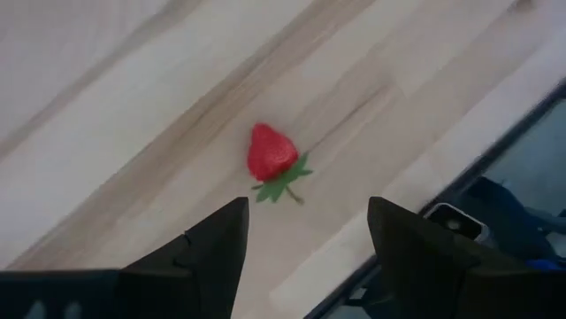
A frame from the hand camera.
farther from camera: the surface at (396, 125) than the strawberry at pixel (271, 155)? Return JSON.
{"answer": true}
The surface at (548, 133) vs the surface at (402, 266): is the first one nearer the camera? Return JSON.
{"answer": false}
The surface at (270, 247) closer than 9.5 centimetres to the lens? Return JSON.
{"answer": false}
